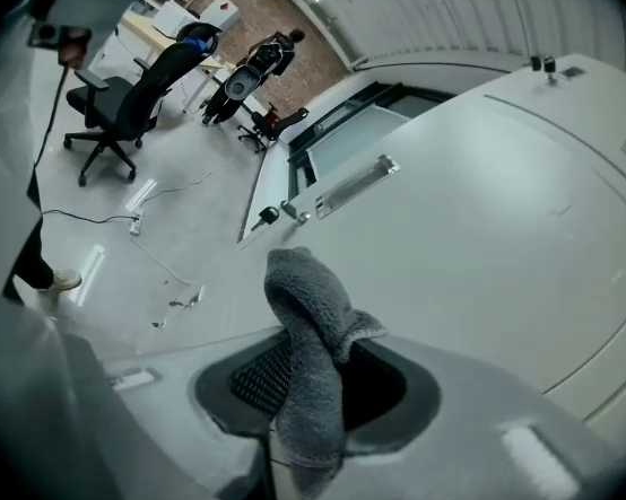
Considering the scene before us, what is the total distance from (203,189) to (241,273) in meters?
1.628

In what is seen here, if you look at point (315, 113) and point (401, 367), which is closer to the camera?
point (401, 367)

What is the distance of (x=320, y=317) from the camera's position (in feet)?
0.286

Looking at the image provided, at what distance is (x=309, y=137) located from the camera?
3033mm

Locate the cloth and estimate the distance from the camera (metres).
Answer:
(310,338), 0.087 metres

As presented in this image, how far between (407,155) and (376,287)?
14.8 centimetres

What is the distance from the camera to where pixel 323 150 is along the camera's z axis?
2281 millimetres

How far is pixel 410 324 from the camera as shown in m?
0.094

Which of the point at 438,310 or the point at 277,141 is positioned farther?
the point at 277,141

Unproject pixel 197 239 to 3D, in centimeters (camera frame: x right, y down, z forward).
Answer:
(-89.1, -7.1, 117.8)

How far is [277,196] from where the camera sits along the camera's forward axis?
6.265 feet

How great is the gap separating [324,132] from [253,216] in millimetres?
1956

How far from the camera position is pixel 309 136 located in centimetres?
304.0

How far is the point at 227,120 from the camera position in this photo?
2.407 metres

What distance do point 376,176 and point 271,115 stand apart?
3.564 meters

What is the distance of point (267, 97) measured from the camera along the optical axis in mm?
3122

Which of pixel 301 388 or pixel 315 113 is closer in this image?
pixel 301 388

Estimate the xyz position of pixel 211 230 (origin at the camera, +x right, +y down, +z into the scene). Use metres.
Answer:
(-0.855, -0.156, 1.327)
